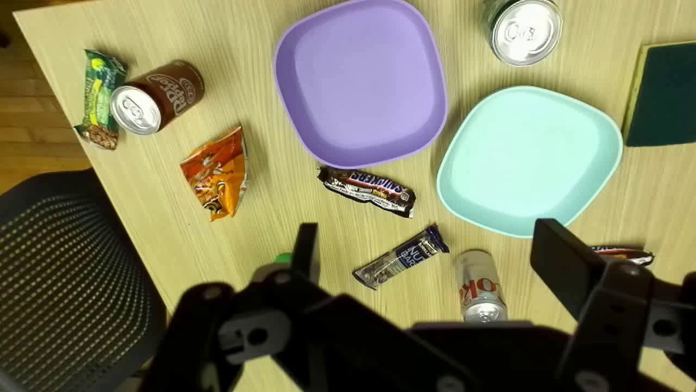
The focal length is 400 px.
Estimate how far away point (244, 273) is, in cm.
65.8
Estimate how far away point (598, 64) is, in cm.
41.8
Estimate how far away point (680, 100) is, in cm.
41.6
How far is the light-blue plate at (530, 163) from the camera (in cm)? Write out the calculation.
Actual span ≈ 19.4 cm
Edge pixels: (495, 232), (564, 95)
Span in pixels = √((564 - 495)² + (232 - 95)²) = 153 px
Depth = focal length · actual span / span in pixels = 400 · 19.4 / 153 = 50.7 cm
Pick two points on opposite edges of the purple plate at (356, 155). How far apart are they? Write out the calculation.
Actual span ≈ 18.2 cm
Edge pixels: (286, 109), (439, 58)
Span in pixels = √((439 - 286)² + (109 - 58)²) = 161 px
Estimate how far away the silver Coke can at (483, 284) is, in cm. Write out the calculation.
Actual span ≈ 5.0 cm
Edge pixels: (459, 288), (499, 283)
Span in pixels = √((499 - 459)² + (288 - 283)²) = 40 px
Depth = focal length · actual span / span in pixels = 400 · 5.0 / 40 = 50.0 cm
